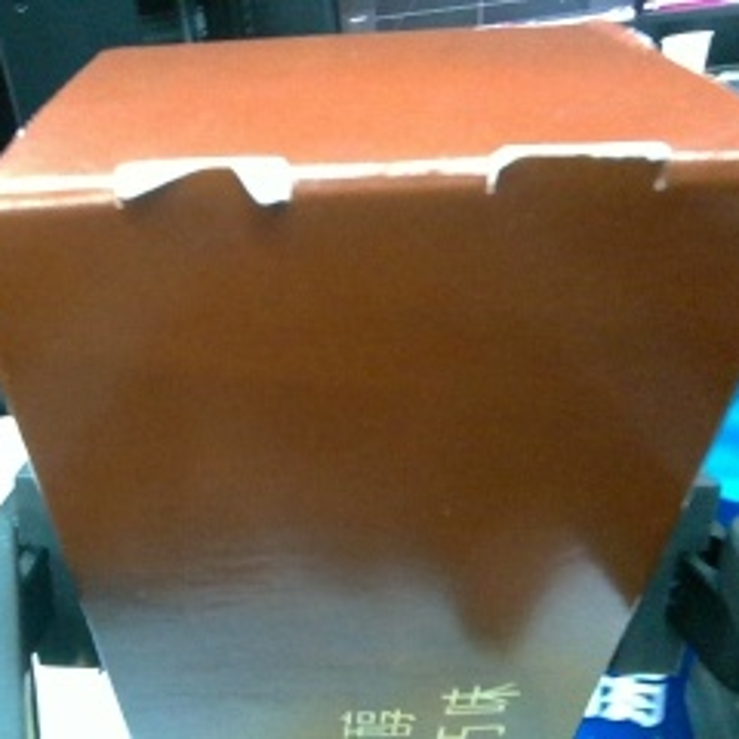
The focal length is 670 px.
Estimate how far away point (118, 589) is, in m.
0.070
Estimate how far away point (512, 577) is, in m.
0.068
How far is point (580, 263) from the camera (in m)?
0.048
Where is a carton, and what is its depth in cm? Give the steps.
Position in the image: (395, 337)
Edge pixels: (1, 381), (737, 381)
Size in pixels = 737 - 1 = 736 px
Physical size ~ 6.0 cm
Distance from the camera = focal length * physical size / size in pixels = 670 * 6.0 / 736 = 5.5 cm
